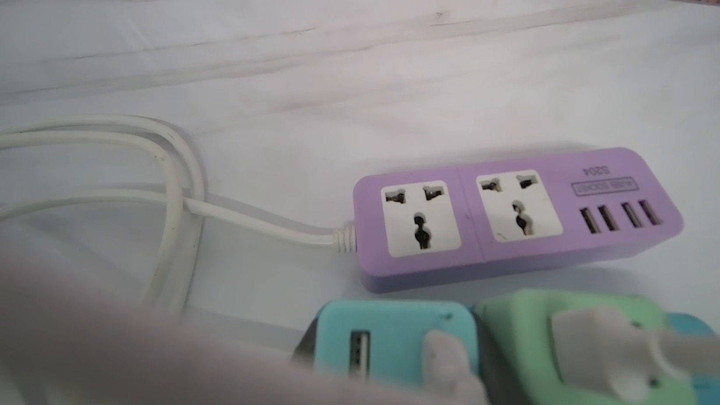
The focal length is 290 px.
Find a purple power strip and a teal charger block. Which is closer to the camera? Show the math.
Purple power strip: at (592, 205), depth ≈ 14.2 cm
Teal charger block: at (397, 322), depth ≈ 7.6 cm
Comparison: 7.6 < 14.2
Closer to the camera: teal charger block
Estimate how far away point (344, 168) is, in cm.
18.6
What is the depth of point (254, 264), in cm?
15.6
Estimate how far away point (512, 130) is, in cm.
20.4
